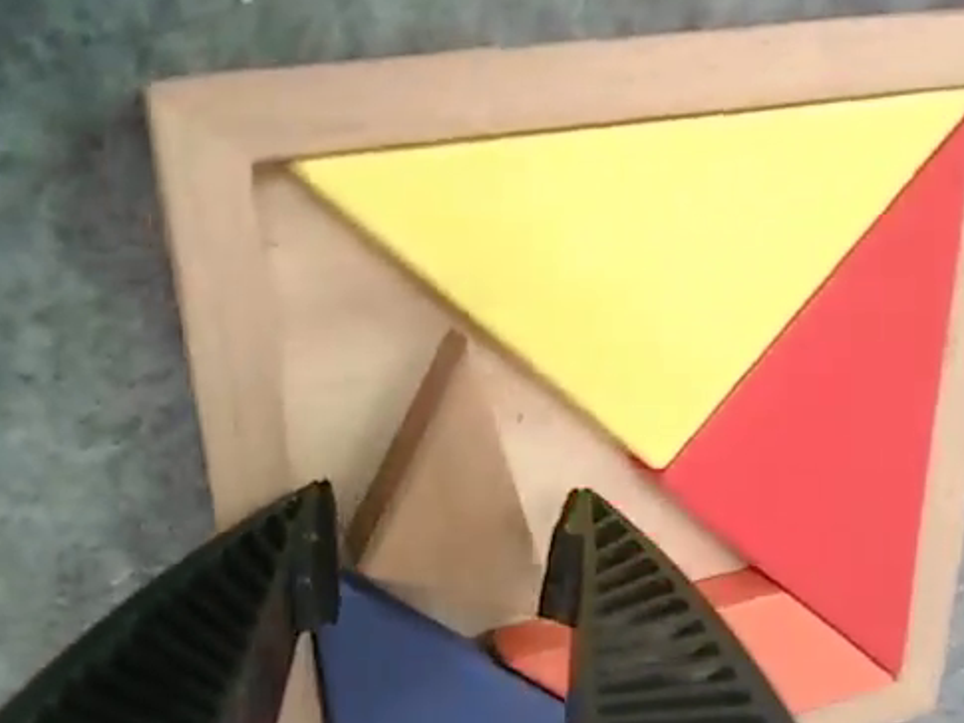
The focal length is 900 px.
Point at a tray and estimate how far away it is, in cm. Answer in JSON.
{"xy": [201, 294], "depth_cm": 11.1}
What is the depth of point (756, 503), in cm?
14.6
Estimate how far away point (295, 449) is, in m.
0.128
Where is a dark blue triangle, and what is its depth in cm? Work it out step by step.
Location: (424, 712)
Edge pixels: (323, 712), (536, 685)
Size in the image = √((536 - 323)² + (712 - 685)²) = 215 px
Physical size ≈ 3.4 cm
Depth = focal length · physical size / size in the image = 900 · 3.4 / 215 = 14.2 cm
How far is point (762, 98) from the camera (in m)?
0.124
